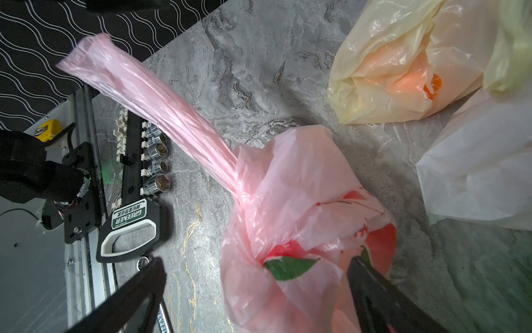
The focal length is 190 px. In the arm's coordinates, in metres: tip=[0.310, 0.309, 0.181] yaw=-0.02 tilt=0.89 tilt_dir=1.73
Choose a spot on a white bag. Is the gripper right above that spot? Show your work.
White bag: at (475, 165)
Going straight down, the gripper lands at: (285, 257)
Gap right in the picture ≈ 0.182 m
Gap up in the picture ≈ 0.075 m
Picture right, in the arm's axes = (cos(yaw), sin(yaw)) = (cos(-0.02), sin(-0.02)) = (1.000, -0.020)
Picture up, in the arm's axes = (-sin(yaw), cos(yaw)) = (0.020, 1.000)
Move = gap right * picture right + gap up * picture up = 0.182 * (1.000, -0.020) + 0.075 * (0.020, 1.000) = (0.183, 0.071) m
Goal = tip + move = (0.310, 0.309) + (0.183, 0.071) = (0.493, 0.380) m
Length of the move = sqrt(0.183^2 + 0.071^2) = 0.196 m
Lined up (within 0.02 m)? 0.196 >= 0.02, so no
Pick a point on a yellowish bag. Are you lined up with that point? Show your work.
Yellowish bag: at (416, 50)
Going straight down, the gripper lands at: (285, 257)
Gap right in the picture ≈ 0.158 m
Gap up in the picture ≈ 0.193 m
Picture right, in the arm's axes = (cos(yaw), sin(yaw)) = (cos(-0.02), sin(-0.02)) = (1.000, -0.020)
Picture up, in the arm's axes = (-sin(yaw), cos(yaw)) = (0.020, 1.000)
Move = gap right * picture right + gap up * picture up = 0.158 * (1.000, -0.020) + 0.193 * (0.020, 1.000) = (0.162, 0.190) m
Goal = tip + move = (0.310, 0.309) + (0.162, 0.190) = (0.472, 0.499) m
Length of the move = sqrt(0.162^2 + 0.190^2) = 0.250 m
Lined up (within 0.02 m)? 0.250 >= 0.02, so no
